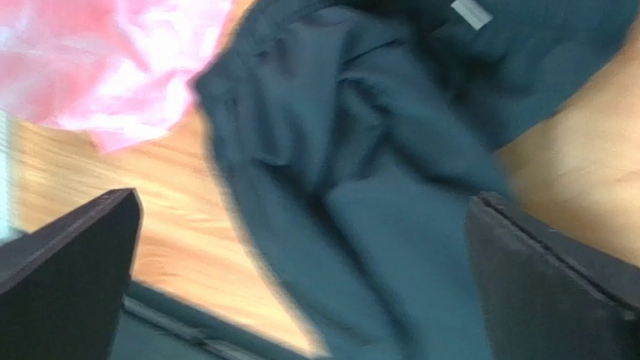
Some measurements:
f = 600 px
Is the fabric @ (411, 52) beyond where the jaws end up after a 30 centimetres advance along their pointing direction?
No.
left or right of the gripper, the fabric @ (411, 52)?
Right.
